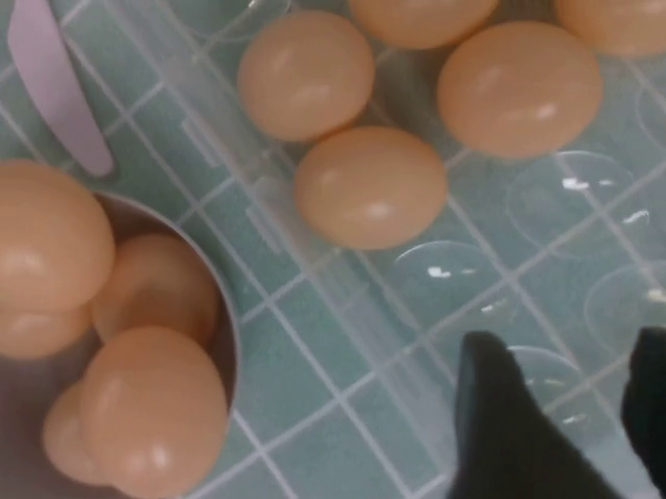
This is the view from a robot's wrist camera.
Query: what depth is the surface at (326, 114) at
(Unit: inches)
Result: 8.3 inches.
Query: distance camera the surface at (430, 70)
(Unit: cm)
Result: 24.0 centimetres.
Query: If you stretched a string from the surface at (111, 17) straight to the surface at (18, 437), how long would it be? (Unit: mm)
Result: 177 millimetres.
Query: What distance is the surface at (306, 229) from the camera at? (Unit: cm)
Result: 25.4 centimetres.
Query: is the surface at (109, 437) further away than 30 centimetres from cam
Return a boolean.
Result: False
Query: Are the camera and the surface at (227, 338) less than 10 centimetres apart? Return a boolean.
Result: False
